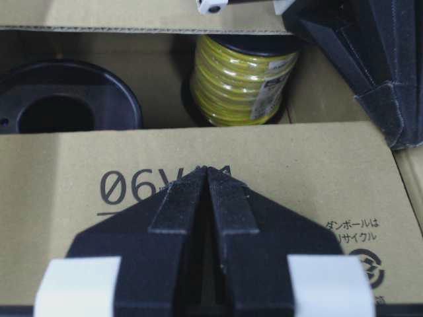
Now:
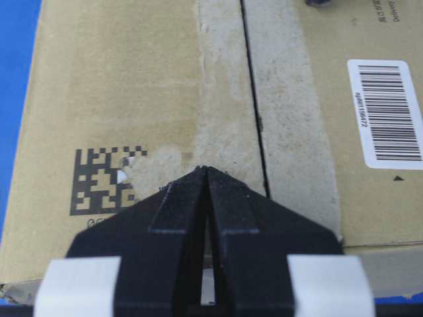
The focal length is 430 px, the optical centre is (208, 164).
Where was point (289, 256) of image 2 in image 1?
on the gripper
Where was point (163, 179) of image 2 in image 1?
hidden
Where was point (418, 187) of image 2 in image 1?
hidden
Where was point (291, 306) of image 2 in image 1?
on the gripper
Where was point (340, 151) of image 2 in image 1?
hidden
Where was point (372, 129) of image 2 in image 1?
hidden
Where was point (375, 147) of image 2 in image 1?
hidden
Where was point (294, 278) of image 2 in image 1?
on the gripper
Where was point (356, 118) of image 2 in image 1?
hidden
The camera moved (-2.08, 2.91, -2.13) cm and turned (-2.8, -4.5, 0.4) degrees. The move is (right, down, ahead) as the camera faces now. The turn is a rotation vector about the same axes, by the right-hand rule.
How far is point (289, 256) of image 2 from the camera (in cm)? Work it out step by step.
Same point in image 1: it moves with the camera, so can't triangulate
Depth ≈ 8.5 cm
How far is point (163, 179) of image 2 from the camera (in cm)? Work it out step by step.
Same point in image 1: hidden, so can't triangulate
Depth ≈ 16.2 cm
